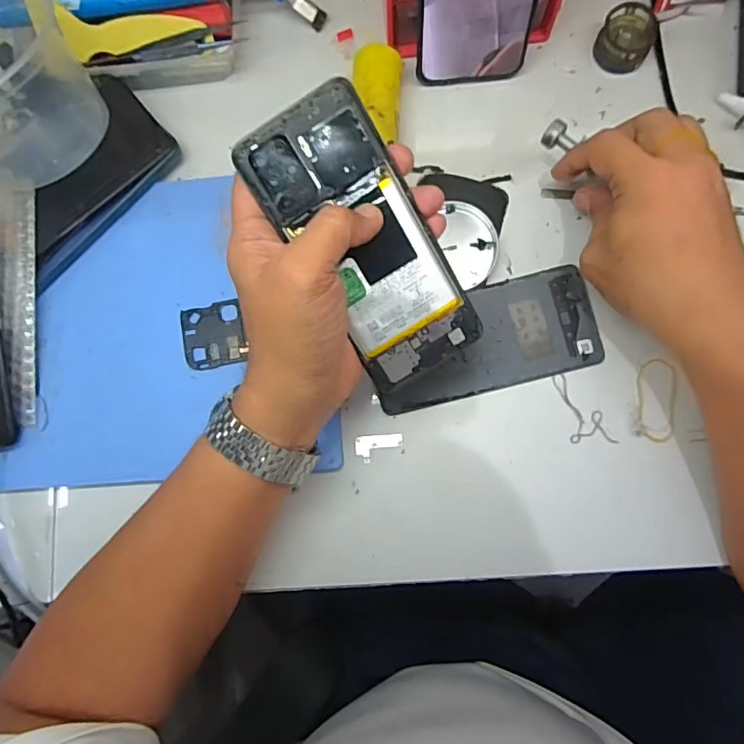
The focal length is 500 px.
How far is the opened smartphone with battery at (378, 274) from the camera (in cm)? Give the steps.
Edge pixels: (284, 110), (431, 367)
Physical size ~ 16.4 cm
Size in the image = sqrt((431 - 284)**2 + (367 - 110)**2) = 296 px
Depth = focal length * physical size / size in the image = 500 * 16.4 / 296 = 27.7 cm
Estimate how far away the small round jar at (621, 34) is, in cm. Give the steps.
Edge pixels: (625, 2), (625, 74)
Physical size ~ 5.4 cm
Size in the image = 74 - 2 = 72 px
Depth = focal length * physical size / size in the image = 500 * 5.4 / 72 = 37.5 cm
